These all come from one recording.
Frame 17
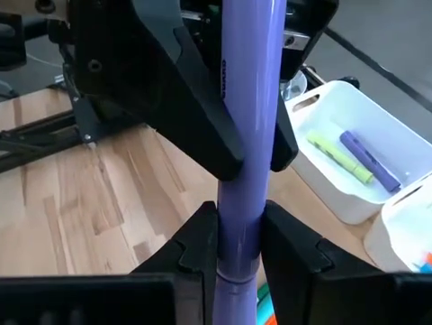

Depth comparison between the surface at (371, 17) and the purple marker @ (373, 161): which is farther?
The surface at (371, 17)
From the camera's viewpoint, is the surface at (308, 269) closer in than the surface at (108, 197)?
Yep
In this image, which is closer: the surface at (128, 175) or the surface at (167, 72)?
The surface at (167, 72)
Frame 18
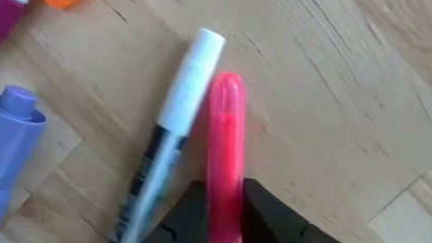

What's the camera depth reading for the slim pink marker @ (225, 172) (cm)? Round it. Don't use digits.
Nine centimetres
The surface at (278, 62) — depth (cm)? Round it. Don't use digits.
Nine centimetres
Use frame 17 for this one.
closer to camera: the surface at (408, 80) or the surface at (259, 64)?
The surface at (259, 64)
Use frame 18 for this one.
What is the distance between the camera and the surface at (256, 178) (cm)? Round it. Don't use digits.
Ten centimetres
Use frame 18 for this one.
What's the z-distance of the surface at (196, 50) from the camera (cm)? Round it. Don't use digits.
Eight centimetres
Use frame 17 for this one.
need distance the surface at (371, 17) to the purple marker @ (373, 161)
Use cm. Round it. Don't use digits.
Two hundred forty-six centimetres
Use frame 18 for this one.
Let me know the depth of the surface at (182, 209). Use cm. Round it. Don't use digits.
Eight centimetres
